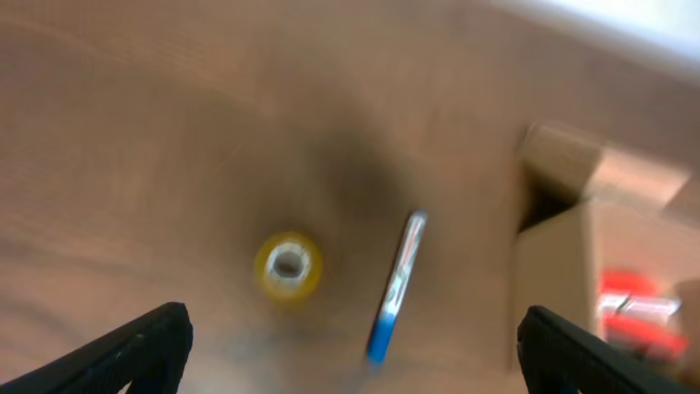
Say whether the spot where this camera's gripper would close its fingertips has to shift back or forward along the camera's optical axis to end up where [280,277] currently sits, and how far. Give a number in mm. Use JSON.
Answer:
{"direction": "forward", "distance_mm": 207}

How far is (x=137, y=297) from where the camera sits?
283 millimetres

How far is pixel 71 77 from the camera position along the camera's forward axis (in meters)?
0.34

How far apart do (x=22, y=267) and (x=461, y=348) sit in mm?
366

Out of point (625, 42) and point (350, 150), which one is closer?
point (350, 150)

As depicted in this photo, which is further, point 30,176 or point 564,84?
point 564,84

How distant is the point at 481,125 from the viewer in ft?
1.36

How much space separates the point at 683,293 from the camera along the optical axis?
35.9cm

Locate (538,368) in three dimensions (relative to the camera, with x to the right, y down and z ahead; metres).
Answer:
(0.046, 0.042, 0.086)

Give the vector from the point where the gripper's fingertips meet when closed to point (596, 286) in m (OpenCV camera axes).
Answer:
(0.169, 0.027, 0.148)

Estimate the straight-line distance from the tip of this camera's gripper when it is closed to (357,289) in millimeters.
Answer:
227

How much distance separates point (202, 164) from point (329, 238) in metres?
0.14

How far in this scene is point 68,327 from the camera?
0.27 meters

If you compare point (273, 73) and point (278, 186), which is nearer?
point (278, 186)

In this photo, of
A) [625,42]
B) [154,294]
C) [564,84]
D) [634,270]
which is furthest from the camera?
[625,42]

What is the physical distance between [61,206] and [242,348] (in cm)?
19.5

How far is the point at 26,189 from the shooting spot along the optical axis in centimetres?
29.7

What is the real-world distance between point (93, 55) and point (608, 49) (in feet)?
2.16

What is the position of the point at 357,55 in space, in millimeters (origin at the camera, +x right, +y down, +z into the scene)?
(5, -170, 421)

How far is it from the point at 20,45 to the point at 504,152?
20.26 inches

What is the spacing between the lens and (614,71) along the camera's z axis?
0.49m

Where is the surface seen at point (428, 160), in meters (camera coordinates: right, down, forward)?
(0.081, -0.041, 0.383)

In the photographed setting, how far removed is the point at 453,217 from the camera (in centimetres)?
36.2

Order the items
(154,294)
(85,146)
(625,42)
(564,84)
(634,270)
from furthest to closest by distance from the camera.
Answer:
1. (625,42)
2. (564,84)
3. (634,270)
4. (85,146)
5. (154,294)

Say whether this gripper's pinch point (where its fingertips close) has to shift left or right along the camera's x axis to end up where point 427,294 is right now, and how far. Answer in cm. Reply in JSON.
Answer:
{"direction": "right", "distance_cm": 6.9}

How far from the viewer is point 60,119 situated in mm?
326

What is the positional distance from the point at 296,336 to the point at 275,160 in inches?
6.49
